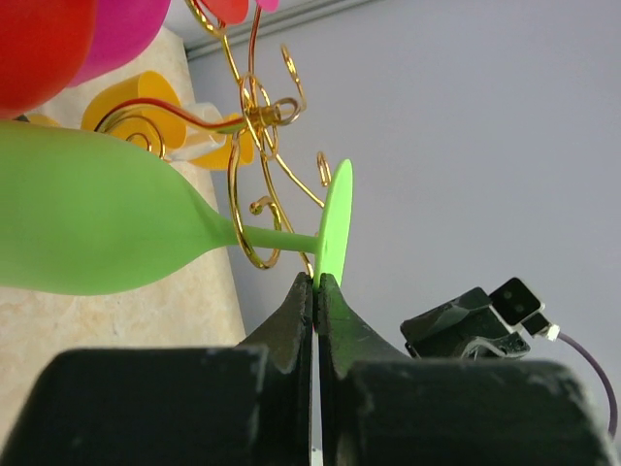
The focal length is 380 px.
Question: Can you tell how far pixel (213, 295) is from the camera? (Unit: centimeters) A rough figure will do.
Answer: 75

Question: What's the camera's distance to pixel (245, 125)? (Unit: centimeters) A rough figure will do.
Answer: 24

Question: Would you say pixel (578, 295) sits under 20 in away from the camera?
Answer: Nope.

